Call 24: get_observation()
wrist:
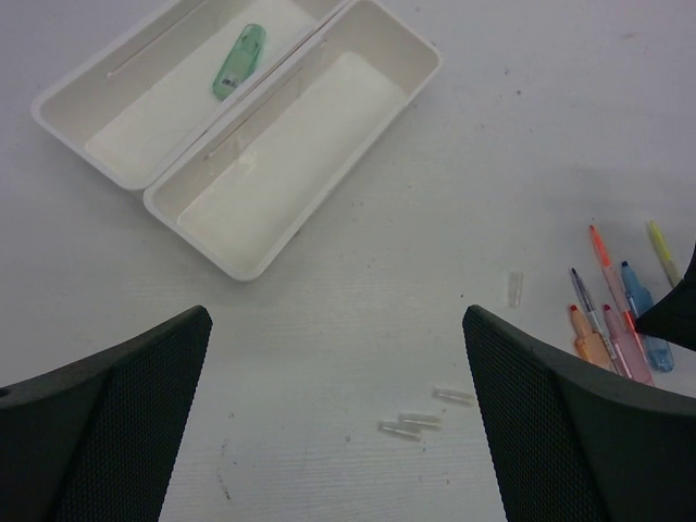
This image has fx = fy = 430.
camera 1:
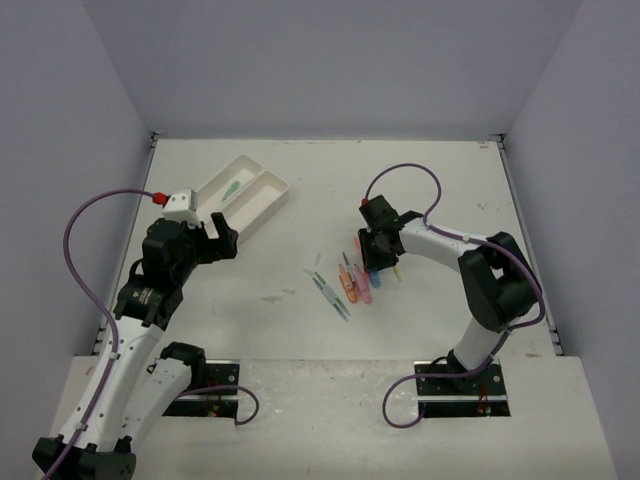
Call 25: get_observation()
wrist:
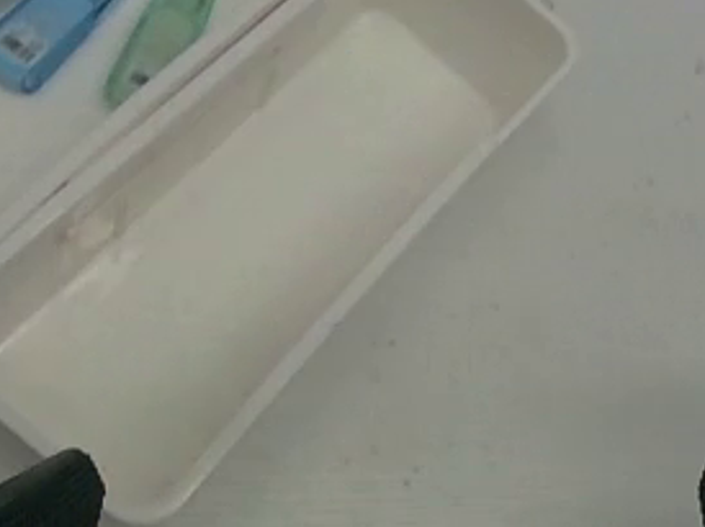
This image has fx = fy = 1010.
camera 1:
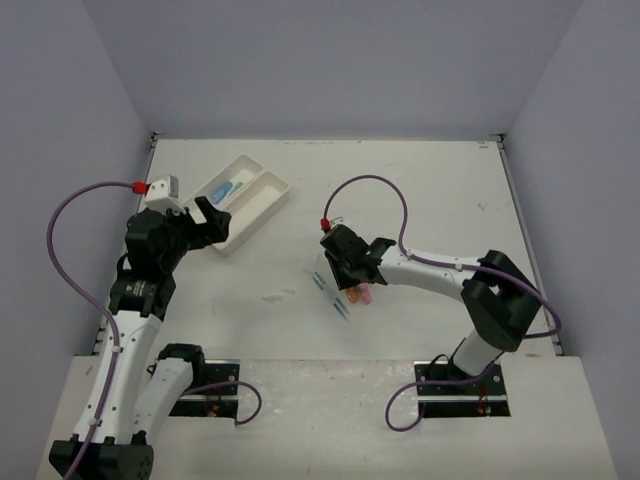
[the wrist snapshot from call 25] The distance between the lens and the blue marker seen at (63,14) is sixteen inches.
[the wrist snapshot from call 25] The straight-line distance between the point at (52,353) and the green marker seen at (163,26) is six inches.
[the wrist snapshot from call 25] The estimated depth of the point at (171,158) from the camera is fifteen inches.
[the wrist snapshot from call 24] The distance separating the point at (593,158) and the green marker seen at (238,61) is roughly fifteen inches.
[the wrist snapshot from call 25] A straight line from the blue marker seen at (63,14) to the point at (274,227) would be five inches long.
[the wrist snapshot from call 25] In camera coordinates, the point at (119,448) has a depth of fourteen inches.
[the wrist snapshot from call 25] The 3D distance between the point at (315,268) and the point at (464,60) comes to five inches.
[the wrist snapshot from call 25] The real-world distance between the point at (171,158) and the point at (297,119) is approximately three inches.
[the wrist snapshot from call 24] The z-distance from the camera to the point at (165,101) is fourteen inches.
